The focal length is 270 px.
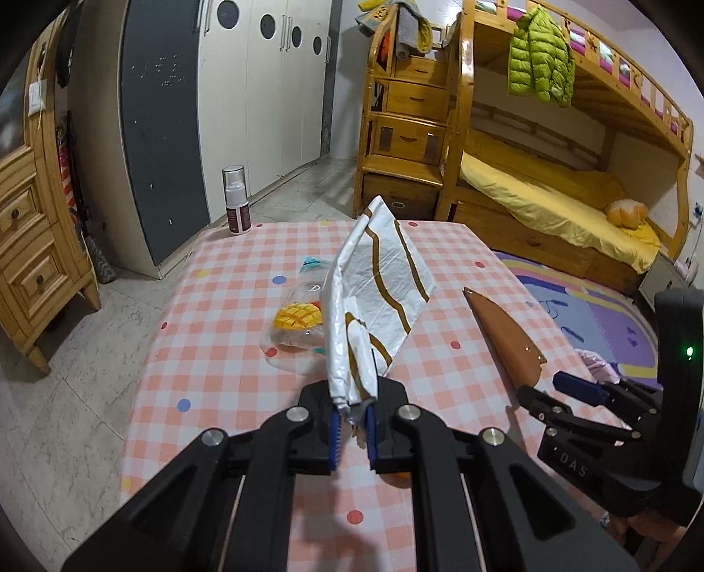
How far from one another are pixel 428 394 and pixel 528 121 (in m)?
2.832

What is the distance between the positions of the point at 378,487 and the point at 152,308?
984 millimetres

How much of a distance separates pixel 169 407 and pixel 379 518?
0.541 ft

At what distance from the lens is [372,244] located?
0.438ft

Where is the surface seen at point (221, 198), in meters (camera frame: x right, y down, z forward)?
(-0.635, -0.486, 1.160)

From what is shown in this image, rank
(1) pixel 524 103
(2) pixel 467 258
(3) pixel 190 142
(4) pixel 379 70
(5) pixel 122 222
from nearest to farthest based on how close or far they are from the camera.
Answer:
(2) pixel 467 258 < (5) pixel 122 222 < (3) pixel 190 142 < (4) pixel 379 70 < (1) pixel 524 103

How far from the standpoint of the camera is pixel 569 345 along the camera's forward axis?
0.773 feet

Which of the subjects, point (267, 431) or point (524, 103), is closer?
point (267, 431)

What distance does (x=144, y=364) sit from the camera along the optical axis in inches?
7.42

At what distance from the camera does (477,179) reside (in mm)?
1066

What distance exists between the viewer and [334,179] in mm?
1898

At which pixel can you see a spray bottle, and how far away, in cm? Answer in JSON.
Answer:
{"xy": [236, 201], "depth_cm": 32.5}

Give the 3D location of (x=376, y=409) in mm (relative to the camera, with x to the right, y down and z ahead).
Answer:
(8, 35, 80)

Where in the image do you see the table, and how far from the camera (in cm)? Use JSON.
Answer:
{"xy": [220, 309], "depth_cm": 24.2}

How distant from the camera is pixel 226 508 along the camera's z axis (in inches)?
1.88

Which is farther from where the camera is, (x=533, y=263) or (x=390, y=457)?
(x=533, y=263)

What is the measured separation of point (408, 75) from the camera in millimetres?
1547

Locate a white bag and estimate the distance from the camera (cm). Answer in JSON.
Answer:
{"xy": [374, 299], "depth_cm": 13.8}

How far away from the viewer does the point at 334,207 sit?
149.6 cm

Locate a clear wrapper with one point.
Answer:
[294,321]

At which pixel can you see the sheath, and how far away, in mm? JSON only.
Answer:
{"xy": [506, 335], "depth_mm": 224}

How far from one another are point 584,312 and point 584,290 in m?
0.245
